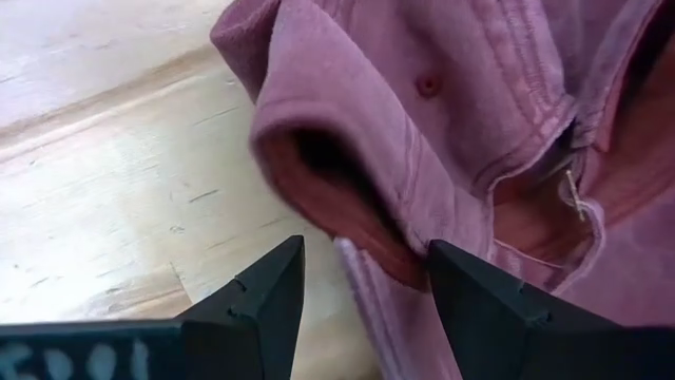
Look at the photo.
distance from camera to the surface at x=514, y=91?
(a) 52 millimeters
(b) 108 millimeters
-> b
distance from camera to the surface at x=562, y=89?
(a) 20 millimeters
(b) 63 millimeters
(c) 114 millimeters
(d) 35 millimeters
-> c
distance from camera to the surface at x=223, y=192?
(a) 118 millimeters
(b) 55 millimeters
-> a
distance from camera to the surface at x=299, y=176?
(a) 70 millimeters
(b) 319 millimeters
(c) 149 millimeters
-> a
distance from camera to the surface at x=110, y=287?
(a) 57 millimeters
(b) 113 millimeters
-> b
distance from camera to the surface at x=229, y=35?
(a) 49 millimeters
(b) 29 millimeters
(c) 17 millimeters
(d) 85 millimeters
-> d
